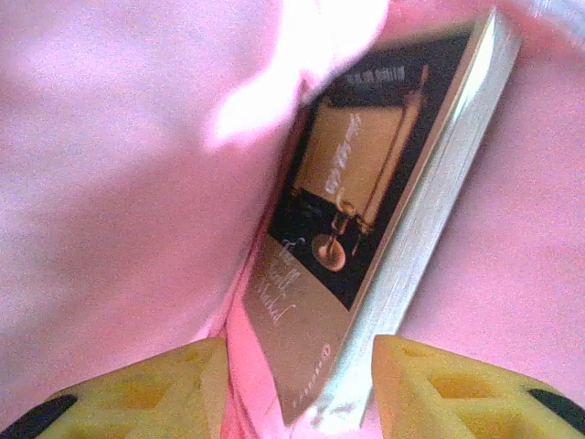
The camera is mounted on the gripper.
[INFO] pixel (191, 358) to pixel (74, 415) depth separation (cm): 2.1
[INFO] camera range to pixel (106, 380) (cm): 6.9
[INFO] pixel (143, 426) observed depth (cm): 5.6
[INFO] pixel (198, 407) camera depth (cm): 7.0
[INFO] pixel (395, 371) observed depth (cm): 7.5
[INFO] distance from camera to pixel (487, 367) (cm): 7.1
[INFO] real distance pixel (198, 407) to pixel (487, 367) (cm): 5.8
